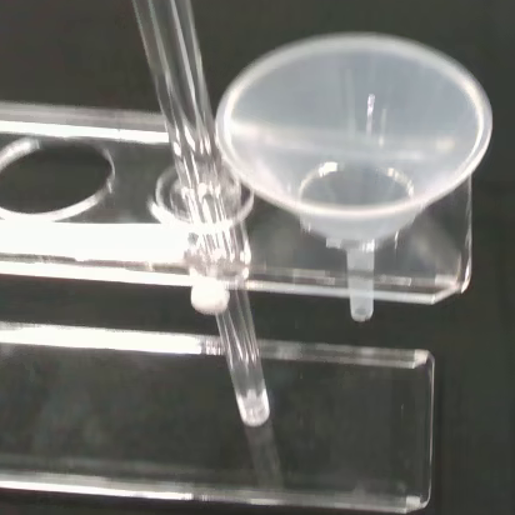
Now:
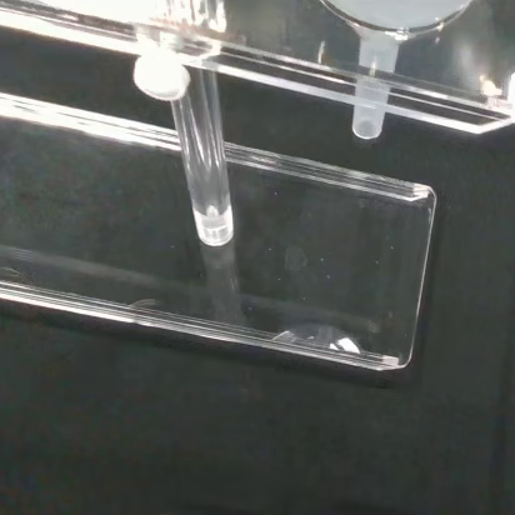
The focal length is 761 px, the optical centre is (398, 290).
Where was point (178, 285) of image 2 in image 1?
[228, 462]
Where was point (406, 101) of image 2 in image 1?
[384, 287]
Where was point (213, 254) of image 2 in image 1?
[254, 432]
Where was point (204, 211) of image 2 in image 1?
[245, 398]
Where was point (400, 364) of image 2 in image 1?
[422, 502]
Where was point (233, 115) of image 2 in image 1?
[261, 318]
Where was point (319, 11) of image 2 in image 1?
[314, 238]
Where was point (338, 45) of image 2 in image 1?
[331, 257]
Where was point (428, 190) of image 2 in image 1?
[426, 354]
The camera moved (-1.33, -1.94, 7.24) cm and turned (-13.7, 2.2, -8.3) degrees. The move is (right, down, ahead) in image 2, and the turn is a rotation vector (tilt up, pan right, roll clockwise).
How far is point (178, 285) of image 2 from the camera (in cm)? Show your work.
Same point in image 1: (228, 462)
Lens distortion: small
Without the rotation = (228, 462) rotated by (13.7, -2.2, 8.3) degrees = (191, 251)
Parallax in y = 251 - 285 = -34 px
Pixels from centre = 251 - 290 = -39 px
Depth = (focal length * move down - pixels from centre * move ahead) / parallax = (761 * (-1.94) - (-39) * 7.24) / (-34) = (-1476.34 - (-282.36)) / (-34) = -1193.98 / (-34) = 35.1 cm
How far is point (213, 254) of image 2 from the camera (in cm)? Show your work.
Same point in image 1: (254, 432)
Lens distortion: small
Without the rotation = (254, 432) rotated by (13.7, -2.2, 8.3) degrees = (220, 225)
Parallax in y = 225 - 254 = -29 px
Pixels from centre = 225 - 290 = -65 px
Depth = (focal length * move down - pixels from centre * move ahead) / parallax = (761 * (-1.94) - (-65) * 7.24) / (-29) = (-1476.34 - (-470.6)) / (-29) = -1005.74 / (-29) = 34.7 cm
